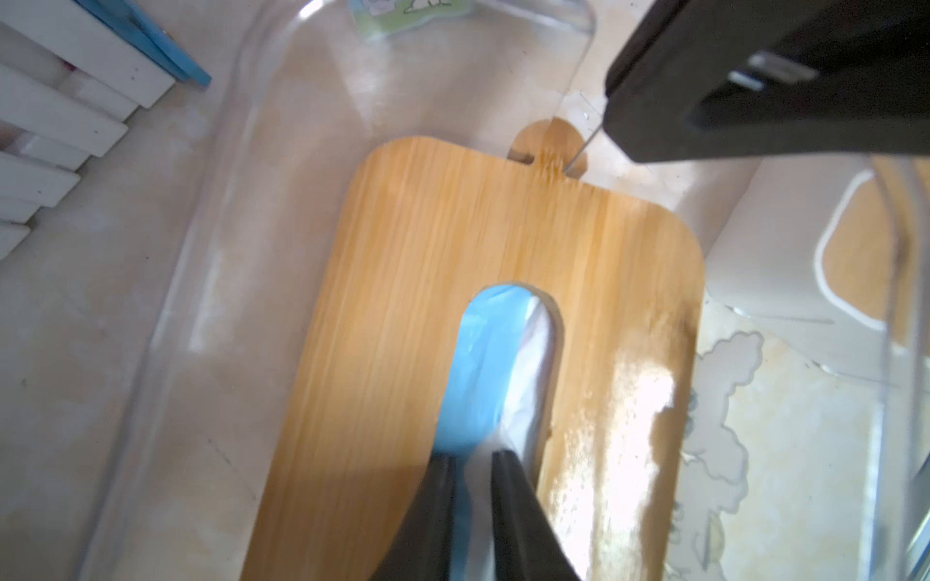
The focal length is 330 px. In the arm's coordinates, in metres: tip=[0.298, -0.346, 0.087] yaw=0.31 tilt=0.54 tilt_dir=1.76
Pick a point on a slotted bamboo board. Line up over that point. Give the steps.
Slotted bamboo board: at (457, 221)
Where the gripper would land: (470, 472)
Error right in the image: about -0.004 m
Error up in the image: about 0.070 m
Image right, in the arm's axes = (cos(yaw), sin(yaw)) = (cos(0.31), sin(0.31)) = (0.952, 0.305)
Image up, in the arm's axes = (-sin(yaw), cos(yaw)) = (-0.305, 0.952)
Move = error right * image right + error up * image up = -0.004 * (0.952, 0.305) + 0.070 * (-0.305, 0.952) = (-0.025, 0.065) m
Target = tip + move = (0.298, -0.346) + (-0.025, 0.065) = (0.273, -0.281) m
Distance to move = sqrt((-0.025)^2 + 0.065^2) = 0.070 m
Lined up to begin with (within 0.02 m)? 0.070 >= 0.02, so no
